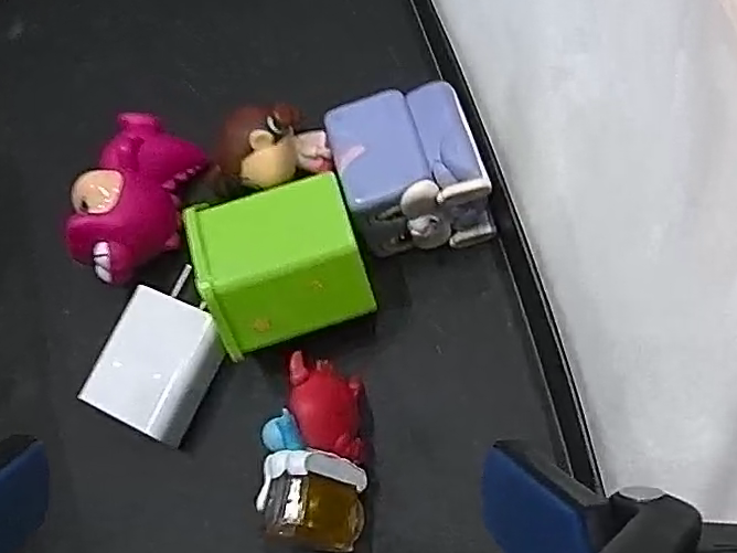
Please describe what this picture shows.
Several colorful toys and small objects lie close together on a dark surface, with blue-padded gripper fingers visible at the lower edges.

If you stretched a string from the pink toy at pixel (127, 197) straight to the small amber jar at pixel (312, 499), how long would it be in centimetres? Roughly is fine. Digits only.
13

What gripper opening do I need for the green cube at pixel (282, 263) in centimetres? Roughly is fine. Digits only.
5

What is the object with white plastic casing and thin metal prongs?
A power adapter

